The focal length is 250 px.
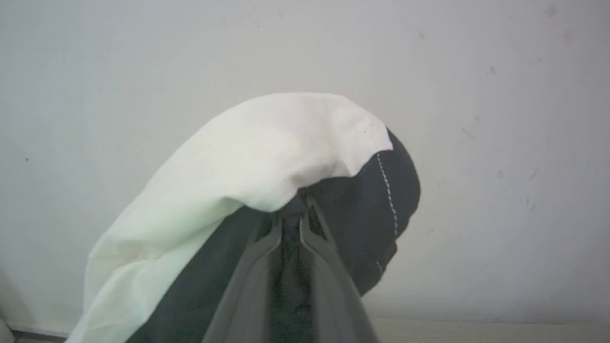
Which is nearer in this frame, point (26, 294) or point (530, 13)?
point (530, 13)

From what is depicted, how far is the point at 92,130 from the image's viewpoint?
1.406 ft

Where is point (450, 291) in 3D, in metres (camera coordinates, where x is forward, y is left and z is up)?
(0.555, -0.311, -0.258)

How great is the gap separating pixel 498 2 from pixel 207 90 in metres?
0.424

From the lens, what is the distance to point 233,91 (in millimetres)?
392

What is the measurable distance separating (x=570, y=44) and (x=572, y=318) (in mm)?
635

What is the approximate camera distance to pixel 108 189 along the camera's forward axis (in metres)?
0.481

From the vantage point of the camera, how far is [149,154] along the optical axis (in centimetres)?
44.4

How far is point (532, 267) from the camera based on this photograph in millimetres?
516

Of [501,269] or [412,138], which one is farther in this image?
[501,269]

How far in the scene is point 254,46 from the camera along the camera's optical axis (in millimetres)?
363

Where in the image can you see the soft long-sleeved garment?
(259, 157)

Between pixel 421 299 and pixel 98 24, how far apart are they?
2.580 feet

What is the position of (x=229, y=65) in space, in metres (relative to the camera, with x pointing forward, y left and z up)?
(0.376, 0.114, 0.159)

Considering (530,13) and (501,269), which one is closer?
(530,13)

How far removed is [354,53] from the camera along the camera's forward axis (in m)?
0.361

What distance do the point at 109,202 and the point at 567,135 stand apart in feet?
2.689

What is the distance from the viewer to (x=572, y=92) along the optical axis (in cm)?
36.7
